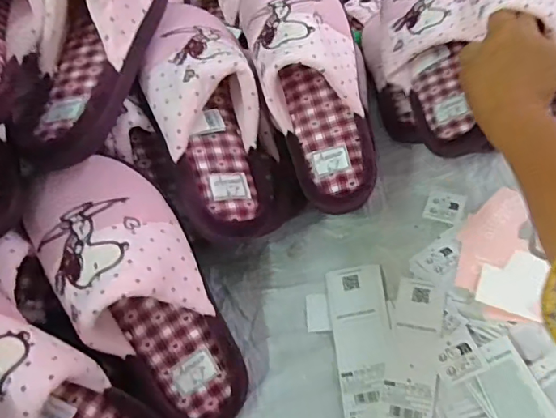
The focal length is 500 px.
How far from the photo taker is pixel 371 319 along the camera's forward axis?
441mm

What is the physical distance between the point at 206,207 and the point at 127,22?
6.55 inches

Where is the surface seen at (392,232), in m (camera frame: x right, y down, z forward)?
(0.120, 0.024, 0.506)

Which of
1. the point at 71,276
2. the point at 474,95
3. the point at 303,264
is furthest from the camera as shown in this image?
the point at 303,264

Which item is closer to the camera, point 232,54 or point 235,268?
point 232,54

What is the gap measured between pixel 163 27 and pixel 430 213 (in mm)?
315

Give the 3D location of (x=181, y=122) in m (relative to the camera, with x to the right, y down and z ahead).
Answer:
(-0.078, -0.071, 0.424)

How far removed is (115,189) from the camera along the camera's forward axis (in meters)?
0.412

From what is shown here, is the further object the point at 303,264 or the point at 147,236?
the point at 303,264

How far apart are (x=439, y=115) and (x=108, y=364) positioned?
37.8 centimetres

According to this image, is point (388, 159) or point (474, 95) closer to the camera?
point (474, 95)

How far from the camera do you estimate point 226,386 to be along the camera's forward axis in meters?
0.405

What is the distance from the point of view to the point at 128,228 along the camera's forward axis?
0.390 meters

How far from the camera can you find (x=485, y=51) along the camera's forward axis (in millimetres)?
415

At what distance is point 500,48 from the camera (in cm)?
40.8

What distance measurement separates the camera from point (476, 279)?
0.445 m

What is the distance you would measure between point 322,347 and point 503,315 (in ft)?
0.540

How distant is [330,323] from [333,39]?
26.0 centimetres

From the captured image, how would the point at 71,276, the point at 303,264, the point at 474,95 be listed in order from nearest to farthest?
the point at 71,276, the point at 474,95, the point at 303,264

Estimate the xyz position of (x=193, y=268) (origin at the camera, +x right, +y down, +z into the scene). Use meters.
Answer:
(-0.066, 0.048, 0.409)

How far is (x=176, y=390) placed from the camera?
1.327 feet

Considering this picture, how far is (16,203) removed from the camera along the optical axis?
0.389m

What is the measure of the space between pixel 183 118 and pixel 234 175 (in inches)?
2.53
